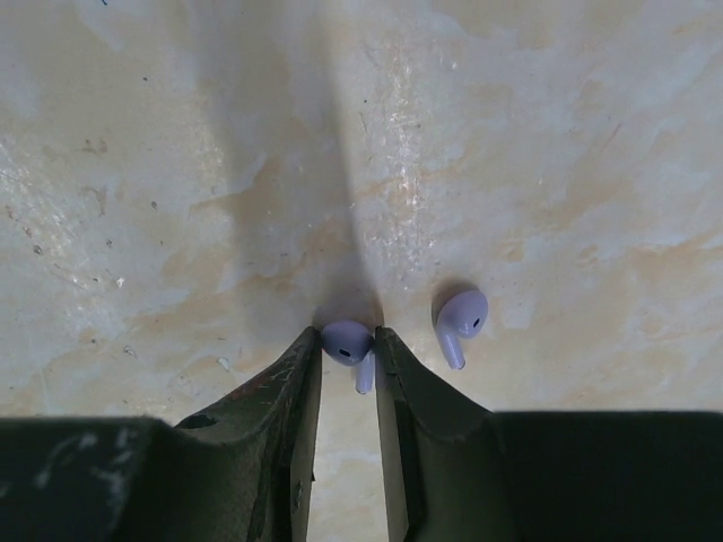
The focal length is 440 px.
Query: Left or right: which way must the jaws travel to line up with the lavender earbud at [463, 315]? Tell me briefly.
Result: From the hand's current position, the lavender earbud at [463, 315] is to the right.
